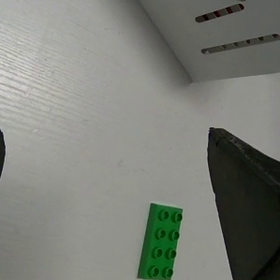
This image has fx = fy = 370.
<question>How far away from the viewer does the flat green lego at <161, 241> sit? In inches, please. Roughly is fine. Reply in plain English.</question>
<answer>The distance between the lens and the flat green lego at <161, 241> is 13 in.</answer>
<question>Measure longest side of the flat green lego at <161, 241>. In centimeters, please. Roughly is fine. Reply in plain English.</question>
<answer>In the real world, the longest dimension of the flat green lego at <161, 241> is about 6 cm.</answer>
